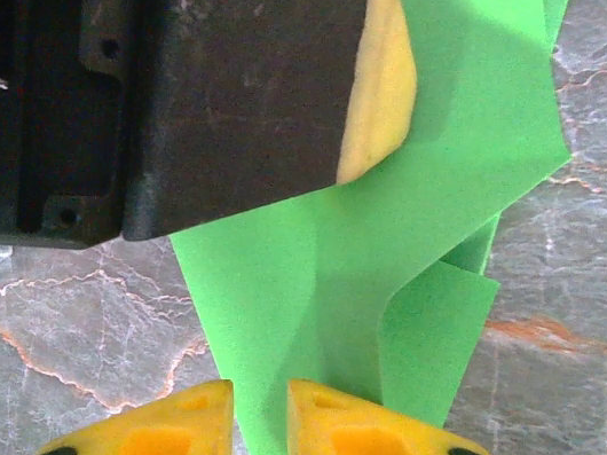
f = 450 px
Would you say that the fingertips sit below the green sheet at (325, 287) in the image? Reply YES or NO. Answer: YES
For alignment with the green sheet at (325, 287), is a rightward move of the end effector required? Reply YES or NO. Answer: YES
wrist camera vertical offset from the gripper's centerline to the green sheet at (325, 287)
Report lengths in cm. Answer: Up by 2.1 cm
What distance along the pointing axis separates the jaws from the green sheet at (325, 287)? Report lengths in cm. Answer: 1.0 cm
